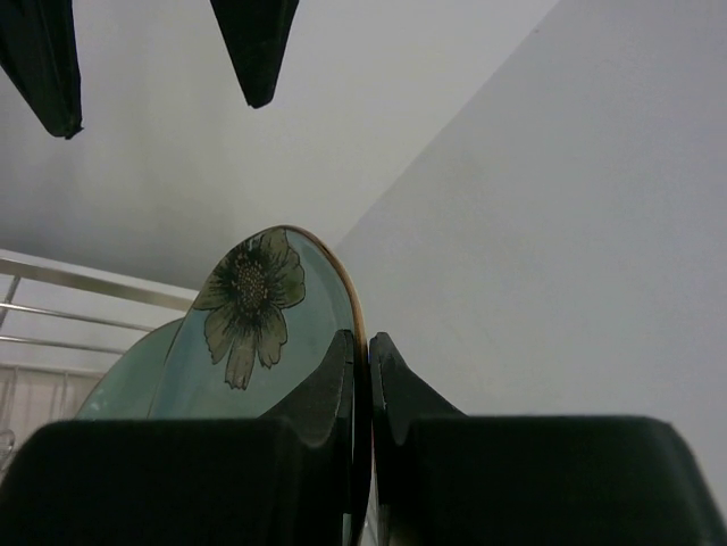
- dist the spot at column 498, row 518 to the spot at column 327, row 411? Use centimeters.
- 5.5cm
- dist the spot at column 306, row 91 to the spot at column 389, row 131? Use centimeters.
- 13.3cm
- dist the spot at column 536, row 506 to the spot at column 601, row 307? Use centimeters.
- 46.7cm
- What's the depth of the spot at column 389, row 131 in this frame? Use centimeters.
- 60.7cm
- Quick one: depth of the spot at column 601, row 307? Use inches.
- 17.5in
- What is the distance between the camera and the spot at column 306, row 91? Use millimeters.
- 521mm
